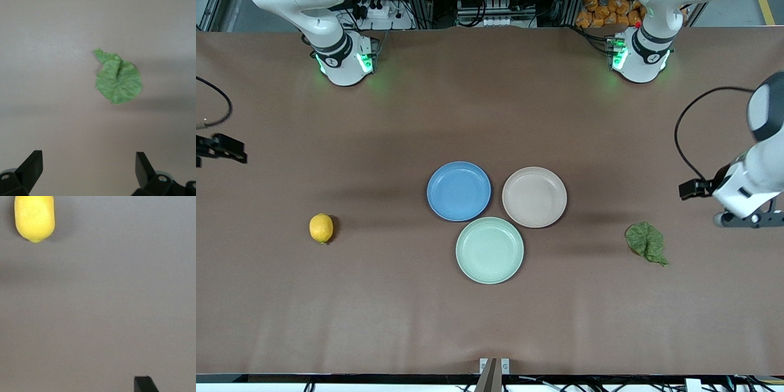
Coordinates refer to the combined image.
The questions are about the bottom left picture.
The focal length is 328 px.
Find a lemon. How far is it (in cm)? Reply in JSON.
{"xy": [35, 211], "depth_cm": 45.5}
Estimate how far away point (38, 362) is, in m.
0.575
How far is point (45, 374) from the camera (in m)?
0.582
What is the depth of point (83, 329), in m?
0.560
